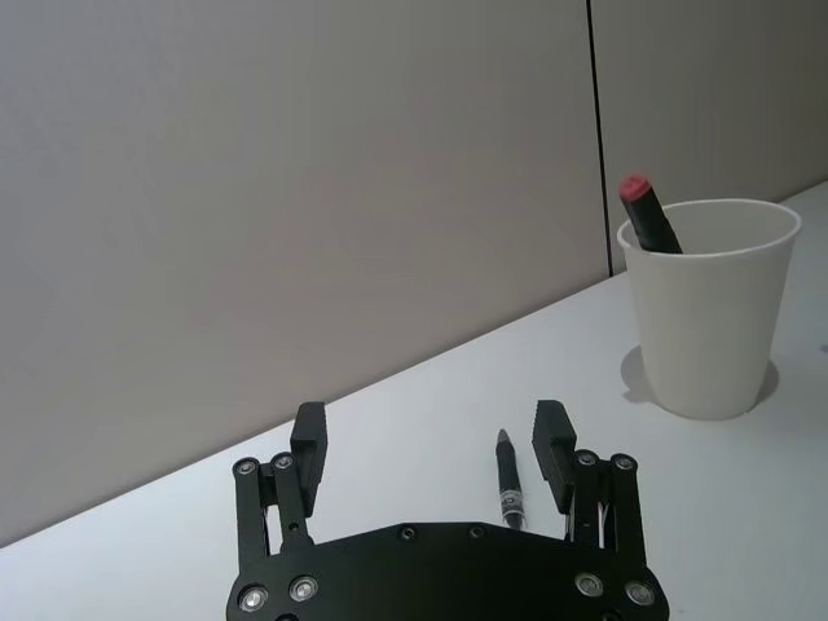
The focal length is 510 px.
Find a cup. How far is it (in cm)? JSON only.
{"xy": [705, 303], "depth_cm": 25.8}
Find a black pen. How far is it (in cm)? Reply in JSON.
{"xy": [507, 466], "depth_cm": 29.6}
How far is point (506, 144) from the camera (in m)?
0.414
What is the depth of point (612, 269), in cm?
50.7
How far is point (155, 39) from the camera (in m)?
0.298
